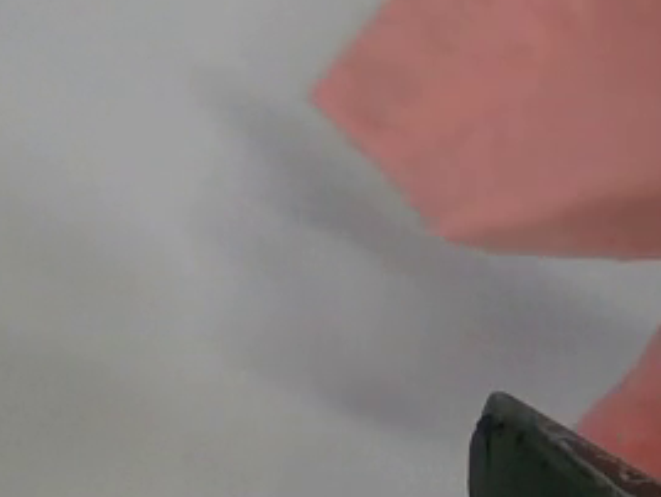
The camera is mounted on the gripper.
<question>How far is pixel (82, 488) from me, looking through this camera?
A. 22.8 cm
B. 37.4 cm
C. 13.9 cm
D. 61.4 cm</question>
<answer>B. 37.4 cm</answer>
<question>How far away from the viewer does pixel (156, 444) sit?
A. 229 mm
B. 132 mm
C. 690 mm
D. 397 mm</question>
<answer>D. 397 mm</answer>
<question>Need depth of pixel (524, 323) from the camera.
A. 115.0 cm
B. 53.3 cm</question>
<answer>B. 53.3 cm</answer>
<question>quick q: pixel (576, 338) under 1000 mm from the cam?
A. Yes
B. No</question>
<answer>A. Yes</answer>
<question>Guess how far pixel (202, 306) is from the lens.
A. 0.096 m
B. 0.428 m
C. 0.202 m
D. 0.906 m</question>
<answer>B. 0.428 m</answer>
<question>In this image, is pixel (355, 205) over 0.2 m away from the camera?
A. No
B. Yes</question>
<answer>B. Yes</answer>
